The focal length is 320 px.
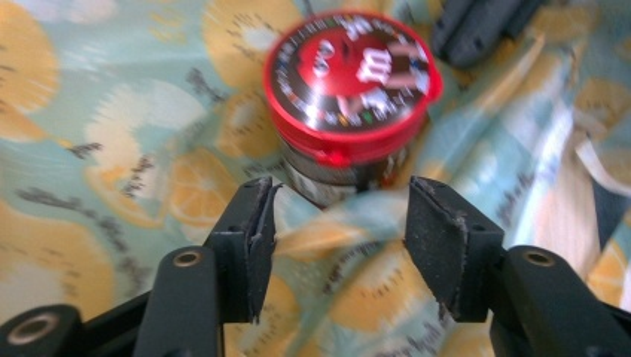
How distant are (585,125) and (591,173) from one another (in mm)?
26

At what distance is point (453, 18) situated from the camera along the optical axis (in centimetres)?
13.4

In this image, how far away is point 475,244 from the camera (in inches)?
2.70

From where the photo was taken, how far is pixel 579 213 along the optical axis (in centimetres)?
16.5

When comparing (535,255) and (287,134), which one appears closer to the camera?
(535,255)

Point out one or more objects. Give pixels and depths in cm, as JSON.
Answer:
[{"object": "jar", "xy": [350, 82], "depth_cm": 11.6}]

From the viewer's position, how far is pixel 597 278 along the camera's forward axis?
0.147m

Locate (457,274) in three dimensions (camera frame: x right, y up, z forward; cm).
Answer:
(3.2, -2.2, 7.2)

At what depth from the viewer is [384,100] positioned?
0.113 meters

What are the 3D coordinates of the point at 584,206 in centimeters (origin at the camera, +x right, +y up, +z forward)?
(13.9, -1.4, 16.6)

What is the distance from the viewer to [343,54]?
122 millimetres

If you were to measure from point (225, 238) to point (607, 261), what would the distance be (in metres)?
0.174

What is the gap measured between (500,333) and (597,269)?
0.405ft

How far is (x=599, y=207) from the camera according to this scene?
163 mm

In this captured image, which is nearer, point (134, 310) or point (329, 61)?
point (134, 310)

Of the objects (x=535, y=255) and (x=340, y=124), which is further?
(x=340, y=124)

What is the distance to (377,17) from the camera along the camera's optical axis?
0.133 m

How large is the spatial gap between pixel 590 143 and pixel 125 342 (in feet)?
0.721
